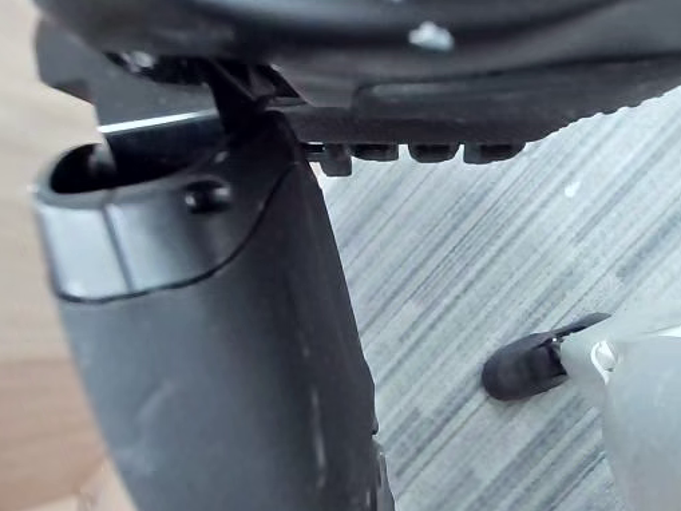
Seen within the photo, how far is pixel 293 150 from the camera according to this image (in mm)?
67

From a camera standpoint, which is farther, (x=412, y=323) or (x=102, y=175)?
(x=412, y=323)

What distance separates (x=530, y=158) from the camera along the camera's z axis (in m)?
0.57

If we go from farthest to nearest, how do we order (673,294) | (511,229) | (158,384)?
(511,229) → (673,294) → (158,384)

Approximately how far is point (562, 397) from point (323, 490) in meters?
0.55

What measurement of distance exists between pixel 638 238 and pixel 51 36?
609 mm

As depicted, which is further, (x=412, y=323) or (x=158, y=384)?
(x=412, y=323)

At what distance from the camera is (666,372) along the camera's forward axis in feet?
0.56

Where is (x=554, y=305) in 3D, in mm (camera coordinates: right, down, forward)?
(289, 68, 530)

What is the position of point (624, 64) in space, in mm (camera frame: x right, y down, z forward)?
(40, -27, 54)

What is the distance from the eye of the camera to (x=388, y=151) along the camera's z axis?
0.10m

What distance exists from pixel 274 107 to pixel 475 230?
1.865ft

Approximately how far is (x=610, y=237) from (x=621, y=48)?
558mm

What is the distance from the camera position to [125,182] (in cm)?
6.1

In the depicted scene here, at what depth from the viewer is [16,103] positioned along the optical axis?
383 mm

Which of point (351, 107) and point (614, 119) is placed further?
point (614, 119)

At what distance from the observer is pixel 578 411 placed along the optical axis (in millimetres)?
499

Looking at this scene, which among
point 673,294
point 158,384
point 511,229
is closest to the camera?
point 158,384

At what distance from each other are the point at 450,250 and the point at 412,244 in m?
0.06

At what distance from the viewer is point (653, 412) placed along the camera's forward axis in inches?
6.41

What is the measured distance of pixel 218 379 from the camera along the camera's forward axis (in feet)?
0.17

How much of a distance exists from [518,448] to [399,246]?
12.85 inches

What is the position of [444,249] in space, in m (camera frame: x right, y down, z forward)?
(0.162, -0.008, 0.614)
